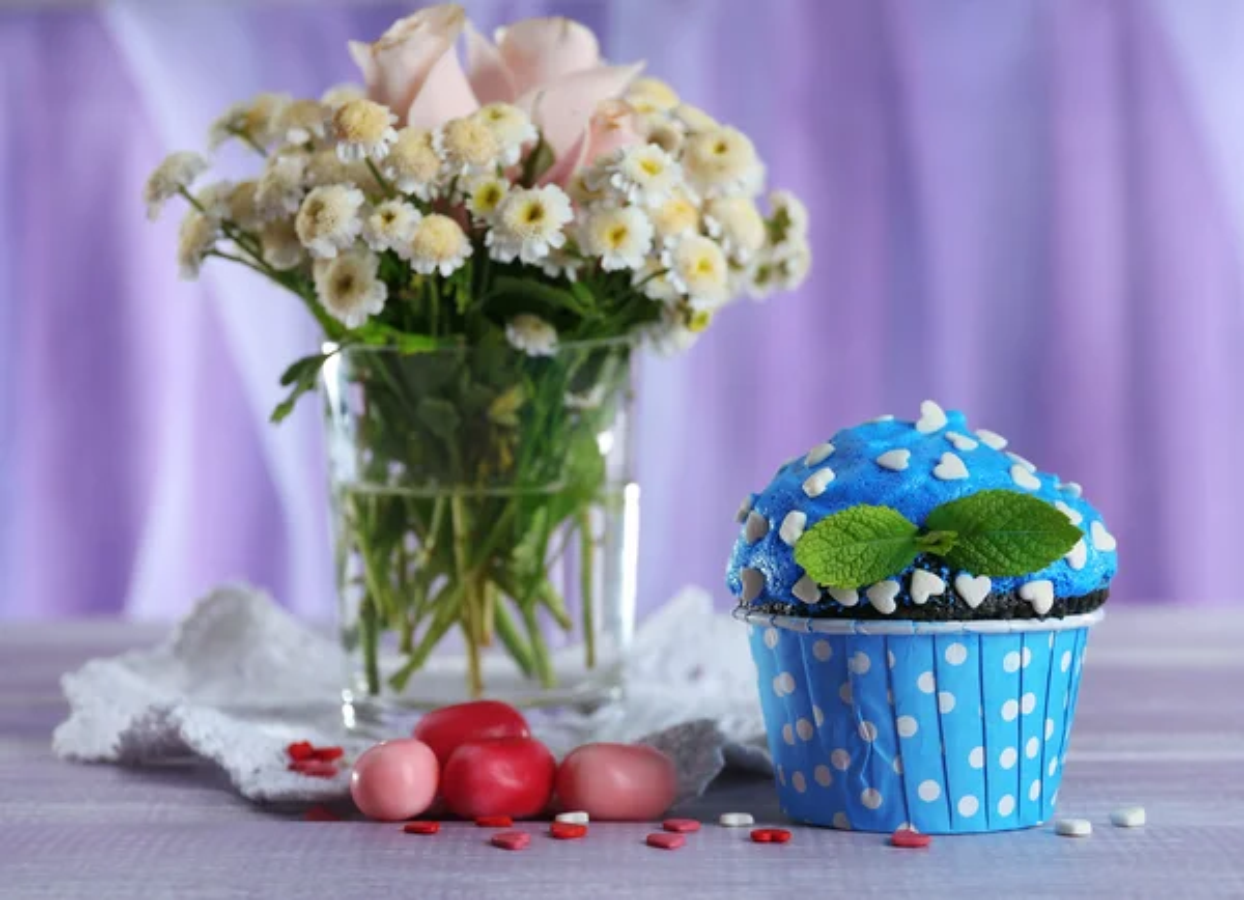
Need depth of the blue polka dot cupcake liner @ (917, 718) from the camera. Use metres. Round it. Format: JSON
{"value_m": 0.48}

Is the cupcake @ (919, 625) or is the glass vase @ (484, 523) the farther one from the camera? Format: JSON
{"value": "glass vase"}

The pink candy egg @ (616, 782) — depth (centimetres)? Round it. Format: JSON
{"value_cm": 50}

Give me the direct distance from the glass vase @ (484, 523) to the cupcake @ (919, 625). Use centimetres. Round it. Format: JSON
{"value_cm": 14}

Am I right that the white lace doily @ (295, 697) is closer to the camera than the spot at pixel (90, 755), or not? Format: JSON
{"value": false}

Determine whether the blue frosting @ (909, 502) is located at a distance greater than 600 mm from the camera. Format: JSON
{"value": false}

